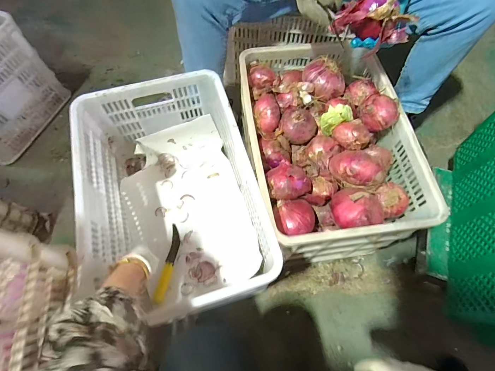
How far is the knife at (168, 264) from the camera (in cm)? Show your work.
Edges: (176, 226), (155, 304)
True span parallel to the image plane ≈ 21.8 cm
Span in pixels = √((176 − 155)² + (304 − 226)²) = 81 px
Focal length ≈ 270 px
Depth = focal length × true span / span in pixels = 270 × 21.8 / 81 = 72.7 cm
